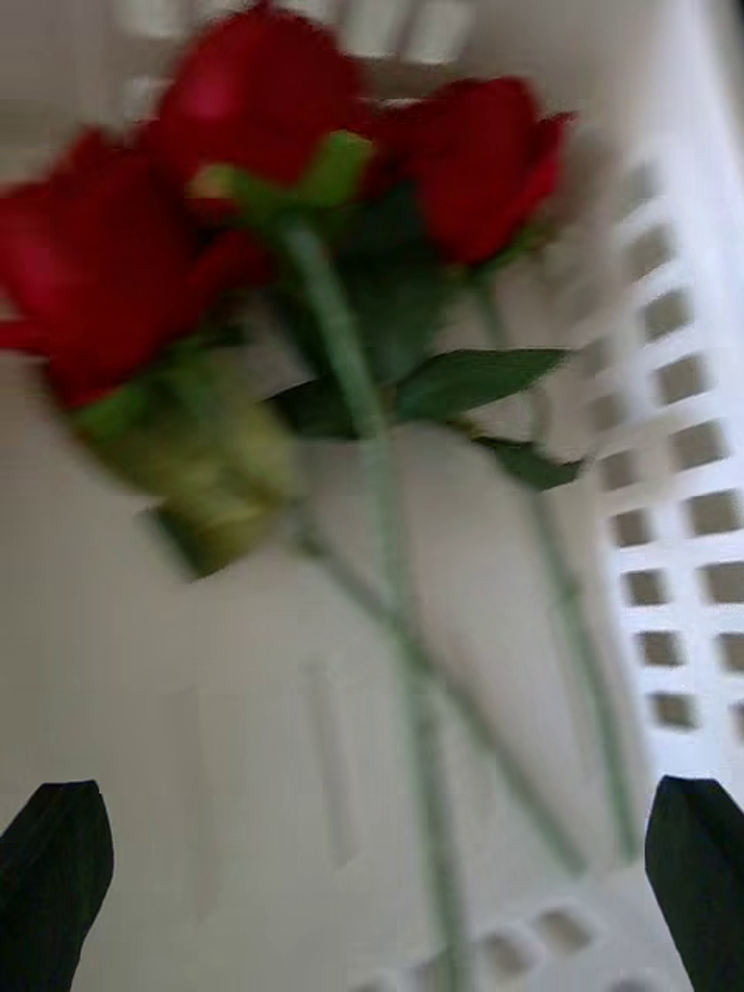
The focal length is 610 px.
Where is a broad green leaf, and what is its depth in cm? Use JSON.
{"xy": [442, 388], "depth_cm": 21.5}
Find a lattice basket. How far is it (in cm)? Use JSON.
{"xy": [251, 766], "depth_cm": 21.7}
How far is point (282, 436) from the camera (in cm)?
21.2
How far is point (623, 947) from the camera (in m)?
0.21
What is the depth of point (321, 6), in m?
0.20
